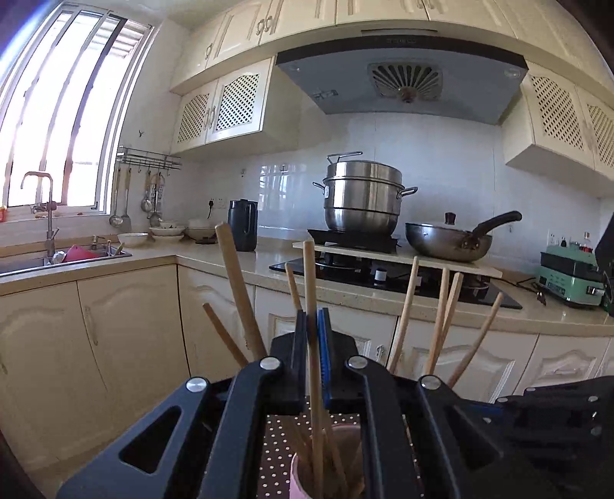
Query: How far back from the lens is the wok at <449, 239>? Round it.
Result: 23 inches
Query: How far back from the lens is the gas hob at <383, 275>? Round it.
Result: 24 inches
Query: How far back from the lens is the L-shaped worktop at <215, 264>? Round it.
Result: 29 inches
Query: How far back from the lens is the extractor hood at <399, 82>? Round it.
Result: 27 inches
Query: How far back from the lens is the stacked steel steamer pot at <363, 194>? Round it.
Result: 28 inches
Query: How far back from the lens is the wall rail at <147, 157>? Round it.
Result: 42 inches
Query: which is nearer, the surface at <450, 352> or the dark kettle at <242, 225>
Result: the surface at <450, 352>
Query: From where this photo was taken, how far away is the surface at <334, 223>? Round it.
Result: 31 inches
